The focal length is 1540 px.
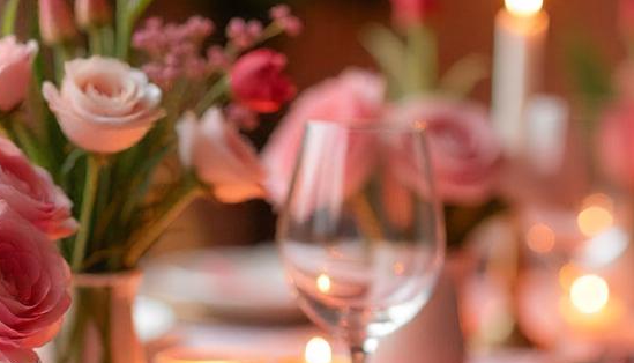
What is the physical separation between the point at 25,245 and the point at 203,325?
0.89m

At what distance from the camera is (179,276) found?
6.11ft

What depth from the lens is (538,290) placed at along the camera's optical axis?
2.10 meters

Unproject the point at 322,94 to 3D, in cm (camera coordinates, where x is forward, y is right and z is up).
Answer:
(152, 1, 8)

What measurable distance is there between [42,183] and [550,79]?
3482mm

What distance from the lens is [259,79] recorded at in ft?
3.58

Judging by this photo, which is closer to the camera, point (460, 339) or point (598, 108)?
point (460, 339)

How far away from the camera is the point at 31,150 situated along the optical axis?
3.59 feet

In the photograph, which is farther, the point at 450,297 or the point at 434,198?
the point at 450,297

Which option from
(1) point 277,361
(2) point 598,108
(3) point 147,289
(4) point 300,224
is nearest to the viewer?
(4) point 300,224

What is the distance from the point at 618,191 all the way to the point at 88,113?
112 centimetres

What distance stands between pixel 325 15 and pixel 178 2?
48 cm

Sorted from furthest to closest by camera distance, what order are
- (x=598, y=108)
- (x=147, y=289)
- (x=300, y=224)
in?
(x=598, y=108) > (x=147, y=289) > (x=300, y=224)

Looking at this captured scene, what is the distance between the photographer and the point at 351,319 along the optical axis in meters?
1.04

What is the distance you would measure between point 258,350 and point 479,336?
298 mm

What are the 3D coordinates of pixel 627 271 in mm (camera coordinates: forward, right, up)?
(1993, 395, -115)

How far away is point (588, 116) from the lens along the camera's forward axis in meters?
2.08

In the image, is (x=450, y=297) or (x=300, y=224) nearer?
(x=300, y=224)

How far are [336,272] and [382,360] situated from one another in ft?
1.52

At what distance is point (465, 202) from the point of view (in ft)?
5.18

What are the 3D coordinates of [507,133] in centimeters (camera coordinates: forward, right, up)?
(172, 21, 5)

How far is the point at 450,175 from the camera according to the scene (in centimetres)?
154

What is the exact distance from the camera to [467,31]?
14.3 ft
